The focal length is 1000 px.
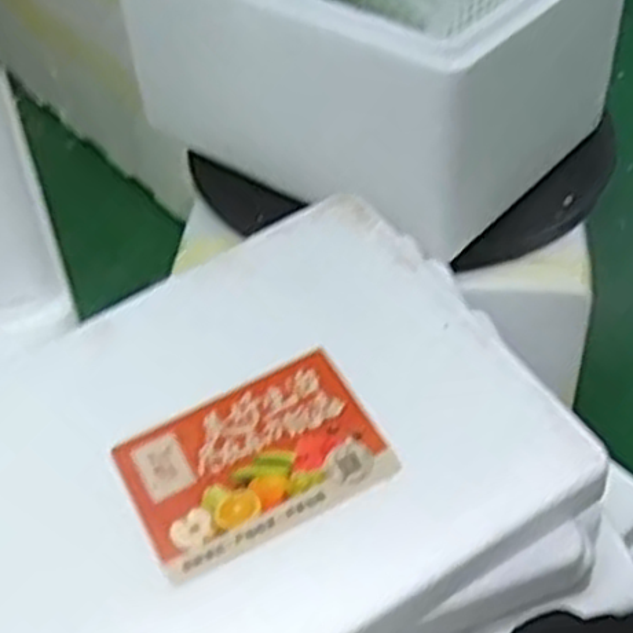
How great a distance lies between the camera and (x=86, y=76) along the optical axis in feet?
4.37

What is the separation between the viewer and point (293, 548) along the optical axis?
489 mm

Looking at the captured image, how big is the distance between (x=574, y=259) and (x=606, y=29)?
0.638 feet

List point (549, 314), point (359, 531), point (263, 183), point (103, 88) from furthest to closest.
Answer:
point (103, 88) → point (263, 183) → point (549, 314) → point (359, 531)

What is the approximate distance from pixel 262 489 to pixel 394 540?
73 mm

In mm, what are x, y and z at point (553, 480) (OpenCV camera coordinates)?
(120, 83, 497)

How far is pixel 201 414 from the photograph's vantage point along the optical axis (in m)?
0.55

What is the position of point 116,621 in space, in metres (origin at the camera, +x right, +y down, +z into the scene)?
(-0.097, 0.149, 0.481)

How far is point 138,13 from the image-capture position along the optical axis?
83.9 cm

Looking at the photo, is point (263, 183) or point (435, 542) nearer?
point (435, 542)

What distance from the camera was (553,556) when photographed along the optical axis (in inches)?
19.59

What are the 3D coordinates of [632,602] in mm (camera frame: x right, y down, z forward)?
(190, 172, 586)

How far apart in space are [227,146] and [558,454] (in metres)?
0.48

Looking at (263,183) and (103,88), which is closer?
(263,183)

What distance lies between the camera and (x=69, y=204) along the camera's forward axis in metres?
1.33

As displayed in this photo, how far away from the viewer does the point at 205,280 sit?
0.62 m

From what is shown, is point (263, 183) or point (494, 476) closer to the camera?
point (494, 476)

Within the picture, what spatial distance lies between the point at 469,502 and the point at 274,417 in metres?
0.11

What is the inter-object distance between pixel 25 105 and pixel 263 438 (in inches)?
41.88

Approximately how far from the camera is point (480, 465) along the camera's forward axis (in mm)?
511

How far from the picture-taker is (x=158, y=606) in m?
0.48

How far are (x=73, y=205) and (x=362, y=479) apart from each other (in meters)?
0.92

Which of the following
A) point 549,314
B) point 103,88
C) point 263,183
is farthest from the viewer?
point 103,88
